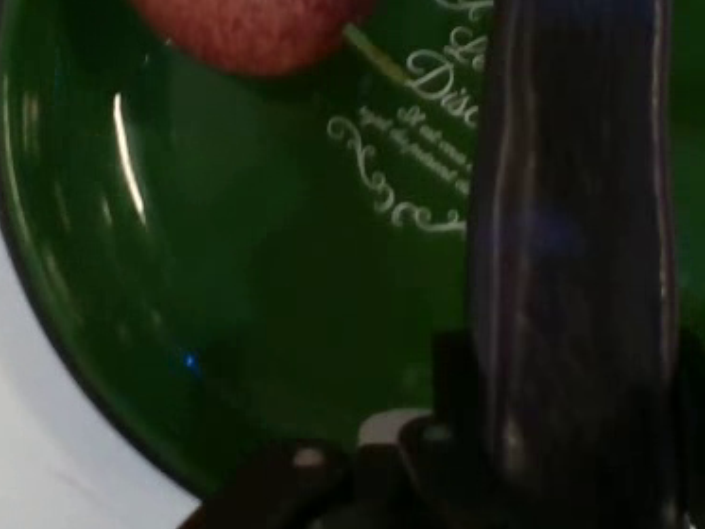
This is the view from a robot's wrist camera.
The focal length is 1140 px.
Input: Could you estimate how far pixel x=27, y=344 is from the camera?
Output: 12.3 in
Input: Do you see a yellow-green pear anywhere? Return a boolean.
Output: false
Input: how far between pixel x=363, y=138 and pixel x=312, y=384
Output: 2.6 in
